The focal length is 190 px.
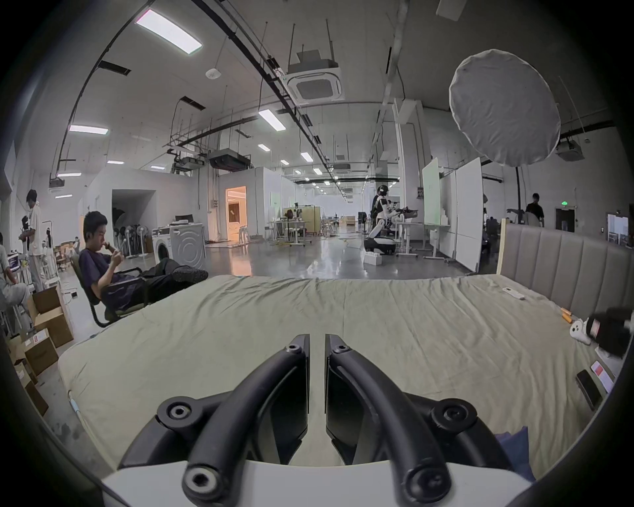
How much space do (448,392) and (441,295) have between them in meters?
0.571

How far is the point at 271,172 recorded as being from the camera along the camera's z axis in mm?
7260

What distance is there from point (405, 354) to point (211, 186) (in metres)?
8.285

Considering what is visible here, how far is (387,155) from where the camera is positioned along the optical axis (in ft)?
21.037

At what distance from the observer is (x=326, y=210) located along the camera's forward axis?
7.535 metres

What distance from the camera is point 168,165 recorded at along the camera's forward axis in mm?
5395

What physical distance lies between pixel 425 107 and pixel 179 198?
10001 mm

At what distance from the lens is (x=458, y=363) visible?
33.8cm

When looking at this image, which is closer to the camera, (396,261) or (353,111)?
(396,261)

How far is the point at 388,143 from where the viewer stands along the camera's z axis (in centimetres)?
616.2

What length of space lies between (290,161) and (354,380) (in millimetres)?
8912

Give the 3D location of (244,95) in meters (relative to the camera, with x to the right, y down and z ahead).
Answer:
(-2.096, -4.610, 3.890)

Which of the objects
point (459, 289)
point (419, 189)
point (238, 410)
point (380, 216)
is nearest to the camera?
point (238, 410)

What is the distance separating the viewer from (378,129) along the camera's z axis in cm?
576.4

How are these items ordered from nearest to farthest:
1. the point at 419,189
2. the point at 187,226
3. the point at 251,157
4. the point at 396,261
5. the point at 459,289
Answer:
the point at 459,289 → the point at 187,226 → the point at 396,261 → the point at 419,189 → the point at 251,157

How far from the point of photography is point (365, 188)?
22.977ft

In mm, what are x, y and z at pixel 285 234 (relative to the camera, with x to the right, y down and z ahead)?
(-1179, -736, 6878)

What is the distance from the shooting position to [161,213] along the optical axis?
5.065 meters

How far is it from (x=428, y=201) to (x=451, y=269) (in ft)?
6.447

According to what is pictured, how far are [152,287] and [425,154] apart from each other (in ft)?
23.155

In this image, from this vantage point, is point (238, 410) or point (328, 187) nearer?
point (238, 410)

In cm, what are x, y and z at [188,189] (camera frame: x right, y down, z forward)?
(-521.5, -261.6, 620.3)
